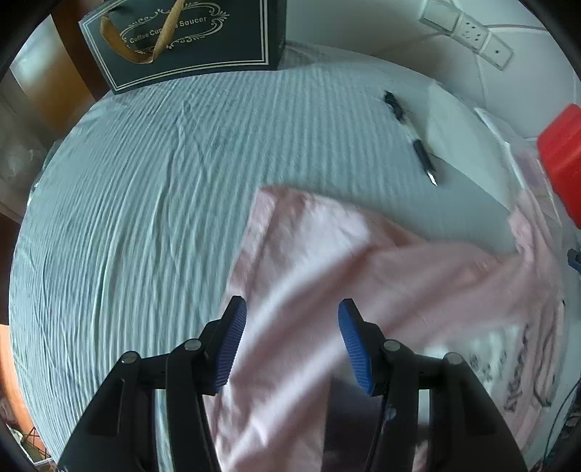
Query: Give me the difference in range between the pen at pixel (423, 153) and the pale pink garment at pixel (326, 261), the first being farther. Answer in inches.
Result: 1.3 in
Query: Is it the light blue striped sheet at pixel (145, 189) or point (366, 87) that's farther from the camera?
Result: point (366, 87)
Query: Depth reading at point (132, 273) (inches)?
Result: 5.3 in
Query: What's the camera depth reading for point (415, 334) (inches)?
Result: 5.2 in
